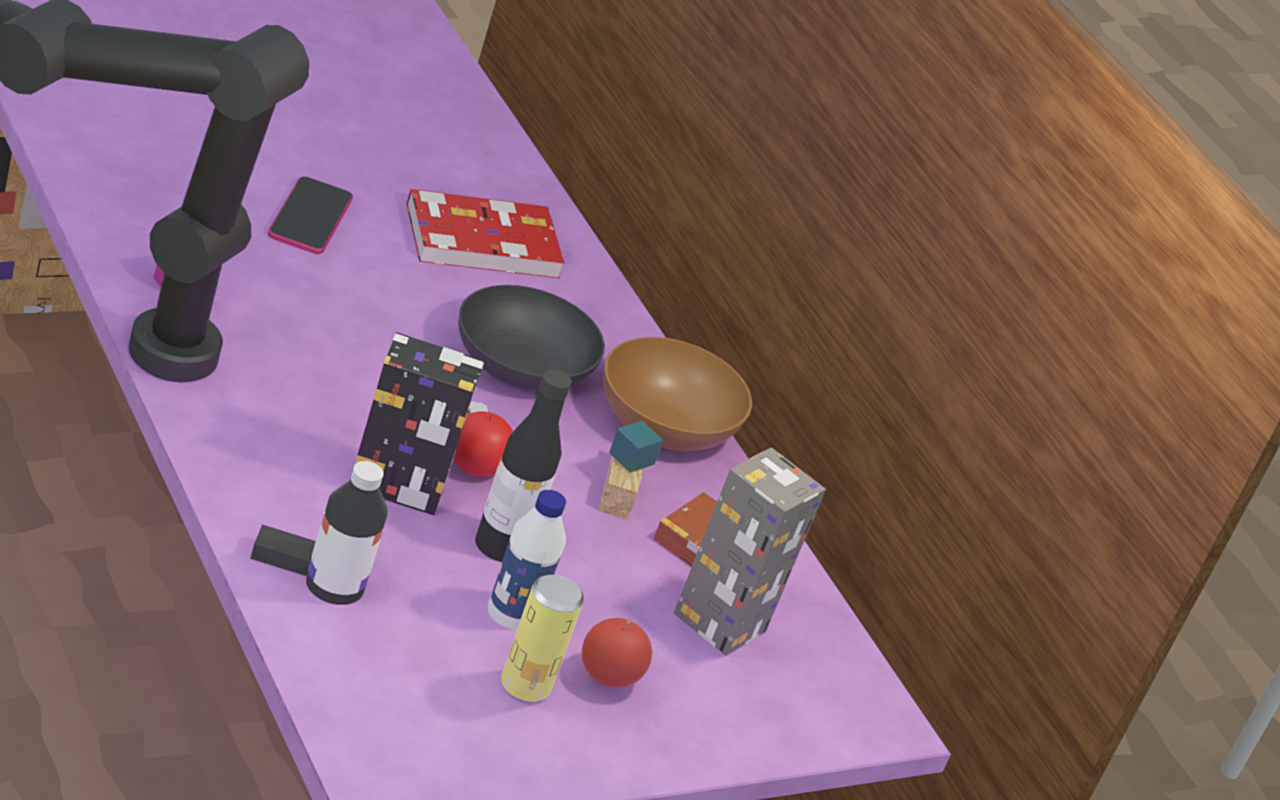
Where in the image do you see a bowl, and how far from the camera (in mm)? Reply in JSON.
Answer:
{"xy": [676, 392], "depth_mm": 3272}

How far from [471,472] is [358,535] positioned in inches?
11.39

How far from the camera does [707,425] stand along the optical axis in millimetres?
3242

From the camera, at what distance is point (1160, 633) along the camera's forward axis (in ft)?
9.599

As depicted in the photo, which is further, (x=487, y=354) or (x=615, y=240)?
(x=615, y=240)

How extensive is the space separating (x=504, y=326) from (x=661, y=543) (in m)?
0.386

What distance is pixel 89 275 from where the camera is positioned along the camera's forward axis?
3144 millimetres

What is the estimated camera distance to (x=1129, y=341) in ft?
9.658

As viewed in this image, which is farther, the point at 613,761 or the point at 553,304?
the point at 553,304

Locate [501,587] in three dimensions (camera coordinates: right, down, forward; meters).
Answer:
(-0.144, 0.195, 2.850)

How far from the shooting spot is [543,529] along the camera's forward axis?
2801 mm

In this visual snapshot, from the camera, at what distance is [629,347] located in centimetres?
324.2

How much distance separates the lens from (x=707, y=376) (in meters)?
3.271

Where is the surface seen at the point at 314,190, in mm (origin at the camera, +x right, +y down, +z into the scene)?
(-403, -260, 3400)

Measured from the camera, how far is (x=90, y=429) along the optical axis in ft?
13.084

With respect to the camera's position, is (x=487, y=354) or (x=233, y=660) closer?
(x=487, y=354)

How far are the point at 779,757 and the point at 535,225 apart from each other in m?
0.899

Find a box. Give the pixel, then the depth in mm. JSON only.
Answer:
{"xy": [748, 550], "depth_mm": 2863}

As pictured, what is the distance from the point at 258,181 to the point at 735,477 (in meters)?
0.868
